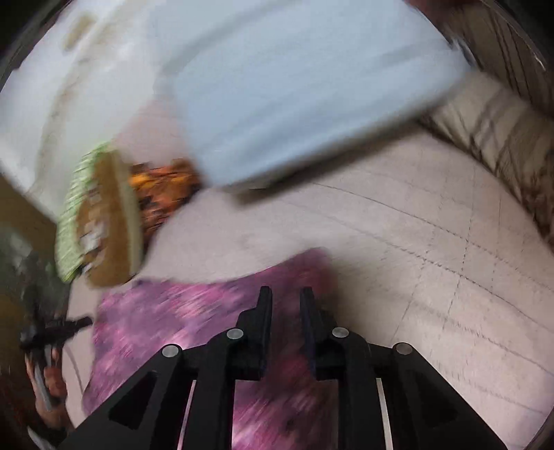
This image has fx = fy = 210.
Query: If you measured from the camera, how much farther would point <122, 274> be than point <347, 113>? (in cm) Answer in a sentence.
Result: Behind point <347, 113>, at a greater camera distance, sits point <122, 274>, by 16.1 cm.
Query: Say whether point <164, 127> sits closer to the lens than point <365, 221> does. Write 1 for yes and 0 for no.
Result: 0
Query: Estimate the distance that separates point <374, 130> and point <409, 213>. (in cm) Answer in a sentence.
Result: A straight line from point <374, 130> to point <409, 213> would be 8.3 cm long.
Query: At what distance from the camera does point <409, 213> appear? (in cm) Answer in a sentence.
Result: The distance between the camera and point <409, 213> comes out to 16.8 cm.
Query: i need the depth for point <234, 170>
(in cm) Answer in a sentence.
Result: Point <234, 170> appears at a camera distance of 19.8 cm.
